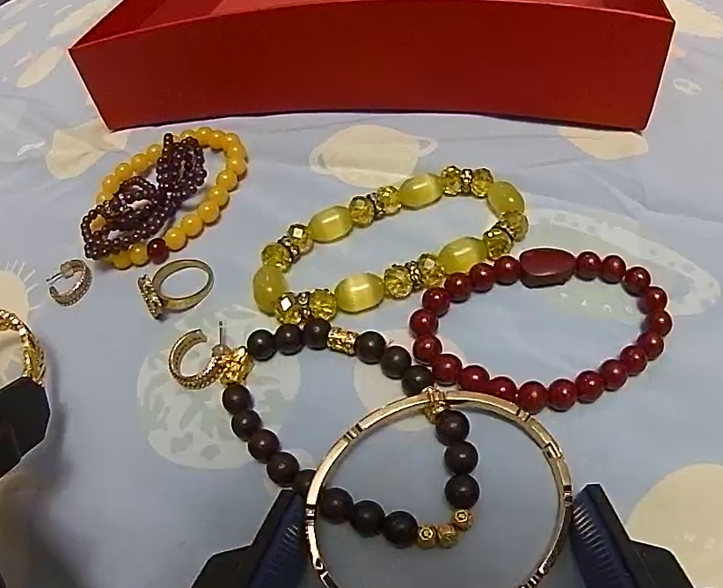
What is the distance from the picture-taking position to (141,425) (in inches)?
5.60

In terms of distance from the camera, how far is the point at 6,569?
12.0cm

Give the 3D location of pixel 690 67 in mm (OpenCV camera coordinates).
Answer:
(154, -118, 216)

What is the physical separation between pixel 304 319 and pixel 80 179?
0.471 ft

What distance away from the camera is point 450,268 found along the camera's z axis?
0.15 m

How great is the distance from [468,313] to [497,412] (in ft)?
0.10

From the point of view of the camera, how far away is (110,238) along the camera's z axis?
18.4 centimetres

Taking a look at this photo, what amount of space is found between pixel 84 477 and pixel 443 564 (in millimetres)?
102

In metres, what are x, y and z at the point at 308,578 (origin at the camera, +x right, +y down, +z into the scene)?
(-0.014, 0.064, 0.111)

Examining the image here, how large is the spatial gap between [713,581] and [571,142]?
15.3 cm

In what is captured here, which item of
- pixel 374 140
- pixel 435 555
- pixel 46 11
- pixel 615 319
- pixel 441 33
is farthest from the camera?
pixel 46 11

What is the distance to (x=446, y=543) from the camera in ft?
0.36

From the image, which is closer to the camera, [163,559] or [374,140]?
[163,559]

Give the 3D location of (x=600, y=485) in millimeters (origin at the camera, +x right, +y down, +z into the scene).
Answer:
(51, 41, 104)

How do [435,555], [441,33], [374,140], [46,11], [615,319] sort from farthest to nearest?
1. [46,11]
2. [374,140]
3. [441,33]
4. [615,319]
5. [435,555]

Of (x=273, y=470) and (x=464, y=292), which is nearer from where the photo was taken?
(x=273, y=470)

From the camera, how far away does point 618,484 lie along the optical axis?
0.368ft

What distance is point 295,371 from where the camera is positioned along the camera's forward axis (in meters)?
0.14

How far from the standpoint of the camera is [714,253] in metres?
0.15

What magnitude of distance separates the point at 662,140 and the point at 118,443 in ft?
0.70

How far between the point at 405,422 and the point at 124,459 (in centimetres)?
7.9

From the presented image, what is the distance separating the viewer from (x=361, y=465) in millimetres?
126
